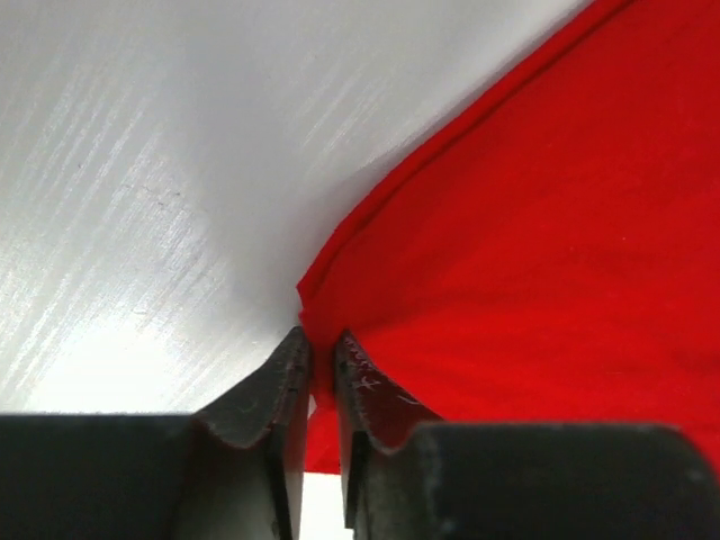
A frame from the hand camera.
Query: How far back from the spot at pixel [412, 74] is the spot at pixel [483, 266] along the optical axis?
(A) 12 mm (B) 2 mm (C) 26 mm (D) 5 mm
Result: (C) 26 mm
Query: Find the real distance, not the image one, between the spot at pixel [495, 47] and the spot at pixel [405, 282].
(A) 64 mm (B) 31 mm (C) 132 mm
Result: (A) 64 mm
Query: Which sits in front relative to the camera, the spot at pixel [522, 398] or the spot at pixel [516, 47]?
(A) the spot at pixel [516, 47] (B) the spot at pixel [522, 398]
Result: (A) the spot at pixel [516, 47]
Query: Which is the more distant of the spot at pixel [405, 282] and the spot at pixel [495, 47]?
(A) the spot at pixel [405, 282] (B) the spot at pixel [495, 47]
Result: (A) the spot at pixel [405, 282]
